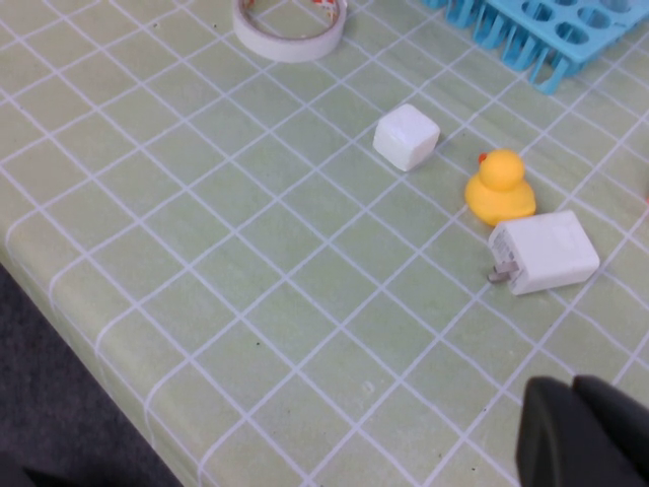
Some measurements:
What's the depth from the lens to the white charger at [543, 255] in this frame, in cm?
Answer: Approx. 39.8 cm.
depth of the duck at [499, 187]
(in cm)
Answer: Approx. 42.6 cm.
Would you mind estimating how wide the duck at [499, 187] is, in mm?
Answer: Approx. 41 mm.
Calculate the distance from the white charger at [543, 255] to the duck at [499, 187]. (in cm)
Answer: Approx. 5.8 cm.
